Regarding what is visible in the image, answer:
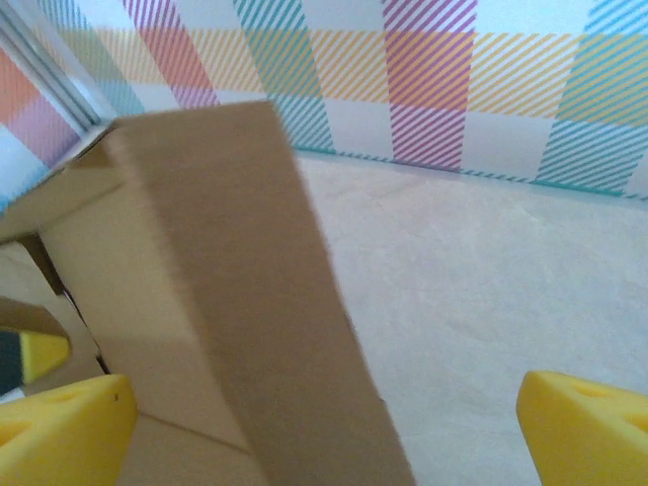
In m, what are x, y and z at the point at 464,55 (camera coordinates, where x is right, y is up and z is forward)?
(0.142, 0.185, 0.387)

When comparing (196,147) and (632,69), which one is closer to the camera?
(196,147)

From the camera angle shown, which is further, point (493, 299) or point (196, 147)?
point (493, 299)

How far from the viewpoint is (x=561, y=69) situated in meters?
0.362

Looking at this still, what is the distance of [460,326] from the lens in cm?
38.2

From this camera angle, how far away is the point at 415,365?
37.1 centimetres

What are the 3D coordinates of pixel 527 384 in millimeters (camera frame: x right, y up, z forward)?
(48, -32, 91)

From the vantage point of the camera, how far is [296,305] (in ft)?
0.363

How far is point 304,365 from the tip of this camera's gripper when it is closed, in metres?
0.018

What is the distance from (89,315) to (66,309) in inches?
0.76

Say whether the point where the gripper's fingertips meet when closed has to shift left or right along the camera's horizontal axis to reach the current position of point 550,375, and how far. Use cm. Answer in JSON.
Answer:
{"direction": "right", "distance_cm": 4.8}

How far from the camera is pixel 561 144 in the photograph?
42.1cm

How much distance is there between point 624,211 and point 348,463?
441 millimetres

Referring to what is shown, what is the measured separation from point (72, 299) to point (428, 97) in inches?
15.68

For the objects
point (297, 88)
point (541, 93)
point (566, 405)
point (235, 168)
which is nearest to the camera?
point (566, 405)

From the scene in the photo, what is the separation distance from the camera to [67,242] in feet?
0.864

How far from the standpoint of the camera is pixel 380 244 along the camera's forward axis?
454 mm

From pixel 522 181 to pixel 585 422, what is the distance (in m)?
0.467

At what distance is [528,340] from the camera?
0.362 meters

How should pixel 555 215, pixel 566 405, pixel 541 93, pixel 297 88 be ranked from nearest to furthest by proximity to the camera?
pixel 566 405 → pixel 541 93 → pixel 555 215 → pixel 297 88

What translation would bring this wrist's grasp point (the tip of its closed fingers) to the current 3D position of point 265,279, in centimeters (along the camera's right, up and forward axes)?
(-1.6, 2.6, 1.2)

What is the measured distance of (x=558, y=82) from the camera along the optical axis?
372mm

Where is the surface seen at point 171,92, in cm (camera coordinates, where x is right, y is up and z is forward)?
(-22.9, 23.6, 61.5)

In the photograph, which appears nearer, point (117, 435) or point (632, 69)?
point (117, 435)

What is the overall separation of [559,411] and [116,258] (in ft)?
0.764

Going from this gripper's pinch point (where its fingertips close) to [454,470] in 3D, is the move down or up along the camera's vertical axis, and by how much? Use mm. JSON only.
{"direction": "down", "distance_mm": 147}

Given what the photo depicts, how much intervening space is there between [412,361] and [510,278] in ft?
0.433
